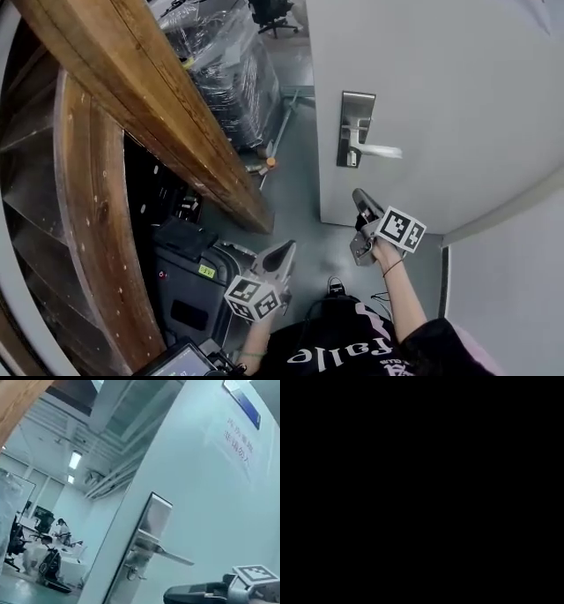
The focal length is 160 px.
The distance separating the handle at <160, 551> and the surface at <264, 442> is roughly 80 cm.
The vector from the surface at <156, 511> to the surface at <1, 583> has a length of 218 cm.
Of the surface at <156, 511> and the surface at <32, 426>, the one farther from the camera is the surface at <32, 426>.
The distance separating the surface at <106, 400> and the surface at <89, 436> is roughly 132 cm.
The surface at <264, 442> and the handle at <160, 551> differ in depth, and the closer of them is the handle at <160, 551>.
The vector from the surface at <64, 521> to the surface at <32, 426> has a length of 246 cm.
